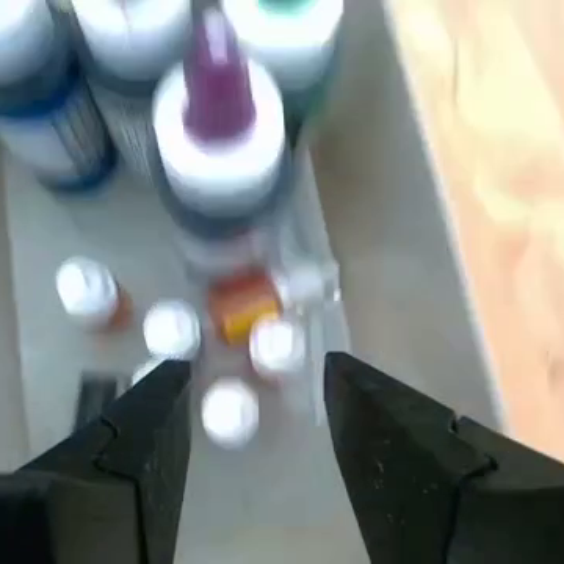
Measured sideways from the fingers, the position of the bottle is 0.009 metres left.
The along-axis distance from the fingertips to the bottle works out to 0.008 metres.
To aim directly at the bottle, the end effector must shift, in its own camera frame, up.
